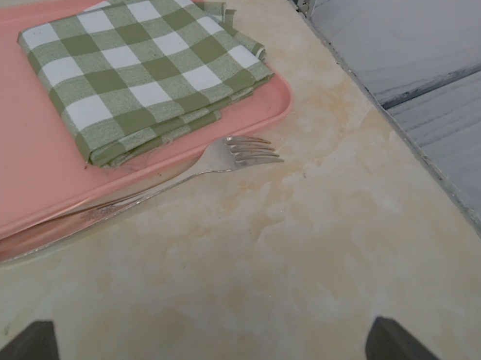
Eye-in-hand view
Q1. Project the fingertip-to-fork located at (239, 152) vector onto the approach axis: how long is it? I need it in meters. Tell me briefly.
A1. Around 0.138m to go.

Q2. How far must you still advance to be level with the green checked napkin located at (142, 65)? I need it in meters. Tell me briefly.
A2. It's 0.195m.

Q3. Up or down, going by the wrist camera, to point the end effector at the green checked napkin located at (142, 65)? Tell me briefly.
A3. Looks like up.

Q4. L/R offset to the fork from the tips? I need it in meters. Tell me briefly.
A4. Probably 0.015m right.

